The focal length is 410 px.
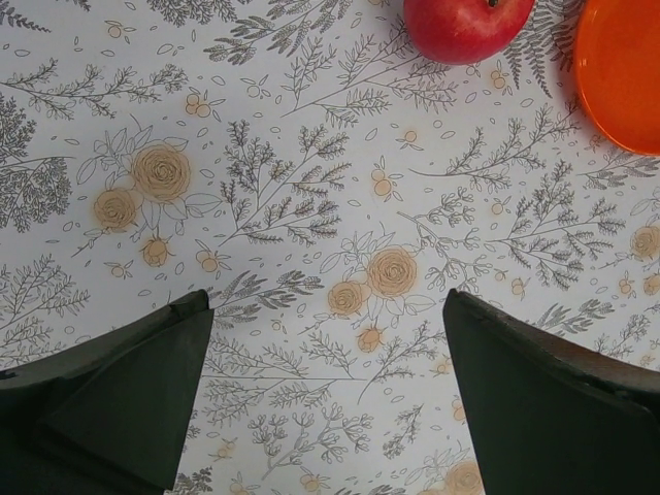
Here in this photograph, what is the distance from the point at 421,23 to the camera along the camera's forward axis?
240 millimetres

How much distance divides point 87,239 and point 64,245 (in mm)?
16

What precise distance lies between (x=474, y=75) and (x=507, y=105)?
3.4cm

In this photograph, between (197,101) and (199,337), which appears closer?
(199,337)

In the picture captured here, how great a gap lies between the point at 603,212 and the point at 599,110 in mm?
82

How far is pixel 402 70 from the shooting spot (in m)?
0.288

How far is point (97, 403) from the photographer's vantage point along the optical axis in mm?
80

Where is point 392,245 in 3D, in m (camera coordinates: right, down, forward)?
(0.046, -0.006, 0.309)

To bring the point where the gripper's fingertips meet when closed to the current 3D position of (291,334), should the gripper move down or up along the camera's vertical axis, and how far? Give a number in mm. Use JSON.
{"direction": "down", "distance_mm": 45}

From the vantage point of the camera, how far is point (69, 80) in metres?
0.260

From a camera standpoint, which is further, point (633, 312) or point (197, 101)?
point (633, 312)

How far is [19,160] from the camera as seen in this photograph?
0.865 feet

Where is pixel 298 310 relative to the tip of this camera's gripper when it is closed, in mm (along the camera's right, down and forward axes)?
(-24, 26, 158)

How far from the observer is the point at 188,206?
284 millimetres

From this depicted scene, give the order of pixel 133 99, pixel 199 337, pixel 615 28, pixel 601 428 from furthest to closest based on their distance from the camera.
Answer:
1. pixel 615 28
2. pixel 133 99
3. pixel 199 337
4. pixel 601 428

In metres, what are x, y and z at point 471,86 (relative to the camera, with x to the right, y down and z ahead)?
(0.103, -0.124, 0.296)

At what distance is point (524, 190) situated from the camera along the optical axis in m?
0.315

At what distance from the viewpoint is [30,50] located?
0.254m

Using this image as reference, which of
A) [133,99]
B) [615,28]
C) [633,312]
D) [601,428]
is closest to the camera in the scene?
[601,428]

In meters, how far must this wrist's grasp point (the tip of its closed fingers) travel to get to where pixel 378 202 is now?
0.166

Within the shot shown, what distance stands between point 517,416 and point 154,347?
8.9cm

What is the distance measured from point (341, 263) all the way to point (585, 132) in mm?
217

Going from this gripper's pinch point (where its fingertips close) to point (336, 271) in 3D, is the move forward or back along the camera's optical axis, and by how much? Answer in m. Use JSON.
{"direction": "forward", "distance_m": 0.157}

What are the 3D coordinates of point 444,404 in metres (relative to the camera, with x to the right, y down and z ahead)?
(0.095, 0.127, 0.338)

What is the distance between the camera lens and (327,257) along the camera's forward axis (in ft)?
0.995

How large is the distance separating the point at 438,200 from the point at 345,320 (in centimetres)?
11.6

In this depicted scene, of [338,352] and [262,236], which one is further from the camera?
[338,352]
